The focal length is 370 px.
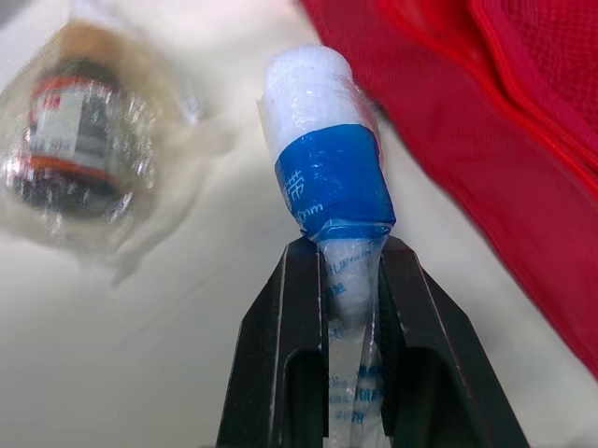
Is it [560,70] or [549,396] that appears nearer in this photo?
[549,396]

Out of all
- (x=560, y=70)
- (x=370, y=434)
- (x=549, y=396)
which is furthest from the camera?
(x=560, y=70)

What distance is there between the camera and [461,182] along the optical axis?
116 millimetres

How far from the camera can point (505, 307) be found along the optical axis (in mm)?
103

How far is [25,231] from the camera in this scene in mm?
101

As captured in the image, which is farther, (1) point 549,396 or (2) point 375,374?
(1) point 549,396

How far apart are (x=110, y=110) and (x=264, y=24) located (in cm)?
6.9

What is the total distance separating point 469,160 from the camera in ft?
0.39

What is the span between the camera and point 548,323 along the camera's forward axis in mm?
104

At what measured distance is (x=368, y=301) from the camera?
0.08 metres

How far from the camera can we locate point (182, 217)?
4.20 inches

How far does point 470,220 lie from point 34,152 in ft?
0.42

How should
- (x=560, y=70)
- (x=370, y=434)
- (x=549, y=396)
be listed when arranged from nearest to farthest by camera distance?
1. (x=370, y=434)
2. (x=549, y=396)
3. (x=560, y=70)

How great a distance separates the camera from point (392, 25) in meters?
0.13

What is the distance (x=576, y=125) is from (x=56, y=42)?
0.17 m

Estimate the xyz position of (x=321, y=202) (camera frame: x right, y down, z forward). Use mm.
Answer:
(5, -5, 82)

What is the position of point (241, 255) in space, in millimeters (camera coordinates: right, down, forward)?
(-17, 8, 103)

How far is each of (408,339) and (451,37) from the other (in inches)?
4.61

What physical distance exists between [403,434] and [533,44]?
0.14 m

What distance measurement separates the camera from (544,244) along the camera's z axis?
109 millimetres

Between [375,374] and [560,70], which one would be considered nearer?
[375,374]

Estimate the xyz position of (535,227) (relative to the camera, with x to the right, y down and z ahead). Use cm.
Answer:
(7.2, 0.1, 11.1)

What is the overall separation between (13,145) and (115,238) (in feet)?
0.13
